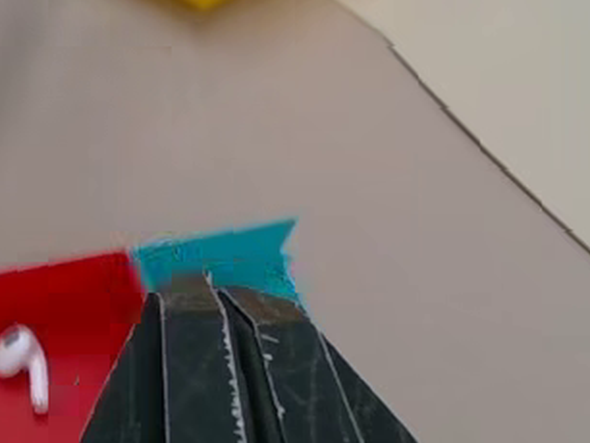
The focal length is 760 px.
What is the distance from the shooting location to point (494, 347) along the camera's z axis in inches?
13.04

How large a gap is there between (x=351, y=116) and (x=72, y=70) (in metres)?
0.15

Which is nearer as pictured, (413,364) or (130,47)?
(413,364)

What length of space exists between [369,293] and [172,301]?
25.8 cm

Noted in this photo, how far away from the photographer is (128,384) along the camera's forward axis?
6.9 cm

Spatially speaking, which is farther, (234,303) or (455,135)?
(455,135)

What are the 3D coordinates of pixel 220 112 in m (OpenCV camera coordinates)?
(-0.039, -0.057, 0.399)

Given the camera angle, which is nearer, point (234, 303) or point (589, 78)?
point (234, 303)

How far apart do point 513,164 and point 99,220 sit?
225 millimetres

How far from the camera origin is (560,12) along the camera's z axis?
57.1 cm

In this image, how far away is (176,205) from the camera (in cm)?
34.2

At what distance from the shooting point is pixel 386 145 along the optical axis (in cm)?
41.2

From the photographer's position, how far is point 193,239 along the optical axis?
29.4cm

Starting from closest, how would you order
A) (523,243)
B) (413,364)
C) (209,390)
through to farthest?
(209,390)
(413,364)
(523,243)

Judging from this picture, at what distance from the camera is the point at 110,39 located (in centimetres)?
42.2

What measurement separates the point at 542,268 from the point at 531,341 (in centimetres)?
4.8

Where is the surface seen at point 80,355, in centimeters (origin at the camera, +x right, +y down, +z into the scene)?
(-7.9, 5.0, 27.1)

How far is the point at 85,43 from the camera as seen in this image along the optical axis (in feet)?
1.36

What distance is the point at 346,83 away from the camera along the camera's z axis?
0.44 m

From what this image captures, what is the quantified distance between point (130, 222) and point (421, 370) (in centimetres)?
13.6

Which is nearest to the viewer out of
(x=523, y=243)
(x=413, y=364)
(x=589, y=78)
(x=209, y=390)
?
(x=209, y=390)

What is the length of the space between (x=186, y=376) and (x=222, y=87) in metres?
0.36

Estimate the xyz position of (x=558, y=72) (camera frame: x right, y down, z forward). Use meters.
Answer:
(0.161, -0.093, 0.512)
